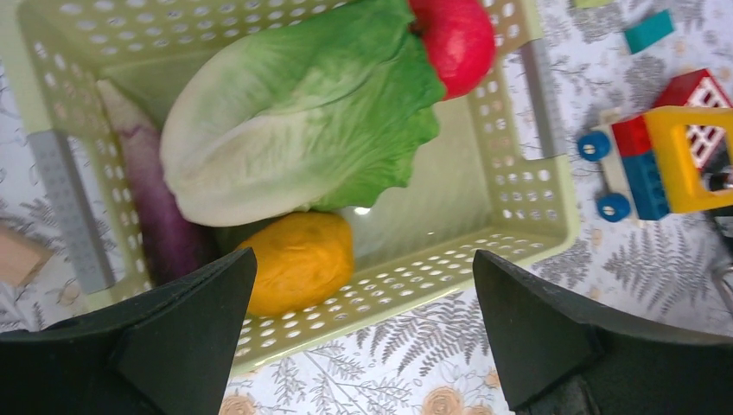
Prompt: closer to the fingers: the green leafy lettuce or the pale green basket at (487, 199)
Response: green leafy lettuce

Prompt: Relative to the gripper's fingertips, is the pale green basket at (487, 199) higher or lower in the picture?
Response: higher

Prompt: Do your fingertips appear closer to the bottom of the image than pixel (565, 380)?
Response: no

